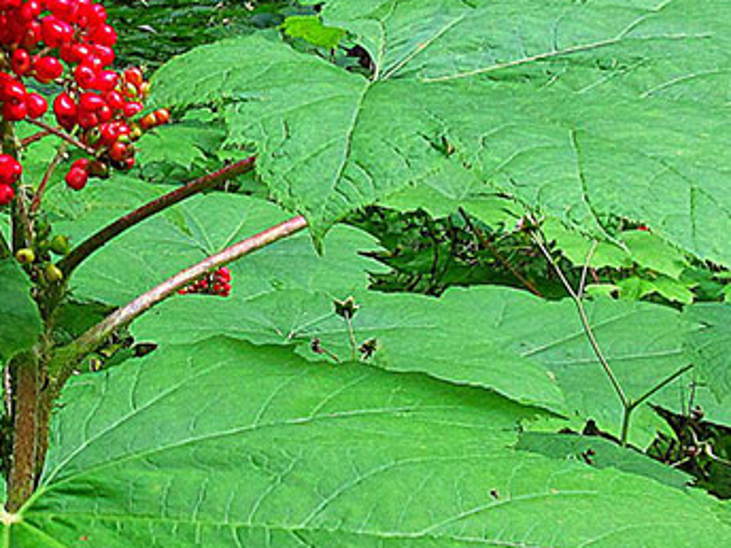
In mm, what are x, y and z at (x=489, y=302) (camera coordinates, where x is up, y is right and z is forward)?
(-48, 213, 2381)

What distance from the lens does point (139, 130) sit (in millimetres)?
1130

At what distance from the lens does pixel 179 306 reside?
5.85 ft

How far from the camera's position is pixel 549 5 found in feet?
4.22

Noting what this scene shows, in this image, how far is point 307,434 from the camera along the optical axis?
918 millimetres

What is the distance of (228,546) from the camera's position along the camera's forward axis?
2.60 ft

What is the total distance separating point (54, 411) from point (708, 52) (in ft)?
2.14

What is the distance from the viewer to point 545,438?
2094 mm

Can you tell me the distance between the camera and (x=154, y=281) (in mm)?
1746

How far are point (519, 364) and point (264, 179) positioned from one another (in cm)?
82

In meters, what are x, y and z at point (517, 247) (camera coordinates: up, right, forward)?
(0.09, 0.45, 4.13)

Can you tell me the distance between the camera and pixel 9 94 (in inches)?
38.8

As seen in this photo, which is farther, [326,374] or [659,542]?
[326,374]

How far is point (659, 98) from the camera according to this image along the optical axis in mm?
1093

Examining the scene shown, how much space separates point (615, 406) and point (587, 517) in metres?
1.35

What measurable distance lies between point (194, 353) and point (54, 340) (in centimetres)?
16

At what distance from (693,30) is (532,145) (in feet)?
1.26

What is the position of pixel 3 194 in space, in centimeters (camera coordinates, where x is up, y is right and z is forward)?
(6, -29, 102)

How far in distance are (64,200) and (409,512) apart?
1011 millimetres
